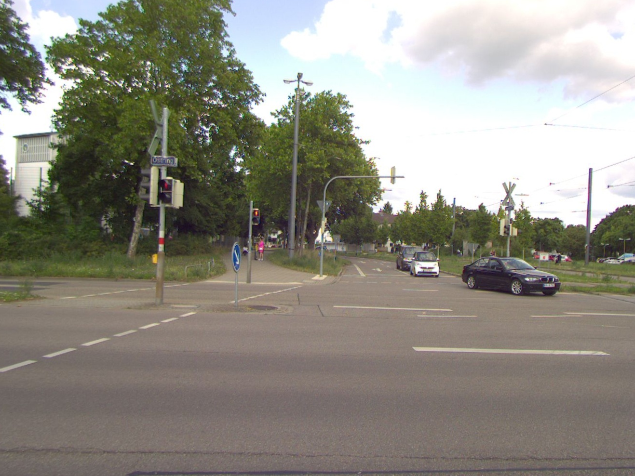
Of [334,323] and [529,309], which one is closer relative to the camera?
[334,323]

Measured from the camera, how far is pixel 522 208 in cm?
4757

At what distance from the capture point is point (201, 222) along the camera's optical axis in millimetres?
37393

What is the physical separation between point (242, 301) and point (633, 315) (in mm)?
9287

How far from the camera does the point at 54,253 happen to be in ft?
71.7

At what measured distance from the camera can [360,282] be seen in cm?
2033

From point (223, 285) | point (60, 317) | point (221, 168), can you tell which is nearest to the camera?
point (60, 317)

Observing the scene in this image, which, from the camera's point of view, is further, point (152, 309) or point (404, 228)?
point (404, 228)

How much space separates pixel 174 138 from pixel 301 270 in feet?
30.2

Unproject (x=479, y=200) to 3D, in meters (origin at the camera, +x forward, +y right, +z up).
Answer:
(58.84, 20.10, 4.46)

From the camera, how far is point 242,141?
26.1 meters

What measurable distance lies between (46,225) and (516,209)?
4101 centimetres

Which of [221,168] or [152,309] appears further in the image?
[221,168]

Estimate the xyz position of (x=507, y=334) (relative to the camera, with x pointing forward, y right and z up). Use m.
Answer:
(8.08, 3.27, -1.59)

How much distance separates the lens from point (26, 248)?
24939 mm

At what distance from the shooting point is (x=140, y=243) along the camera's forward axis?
29598mm

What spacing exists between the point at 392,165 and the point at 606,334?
18118mm

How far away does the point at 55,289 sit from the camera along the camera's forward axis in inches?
505

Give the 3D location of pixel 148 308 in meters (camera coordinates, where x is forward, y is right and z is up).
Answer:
(9.75, -3.45, -1.38)

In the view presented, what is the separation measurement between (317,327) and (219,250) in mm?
31413

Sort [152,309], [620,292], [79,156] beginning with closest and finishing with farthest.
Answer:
[152,309]
[620,292]
[79,156]

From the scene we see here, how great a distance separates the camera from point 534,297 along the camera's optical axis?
1499cm

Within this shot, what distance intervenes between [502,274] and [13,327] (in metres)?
16.1
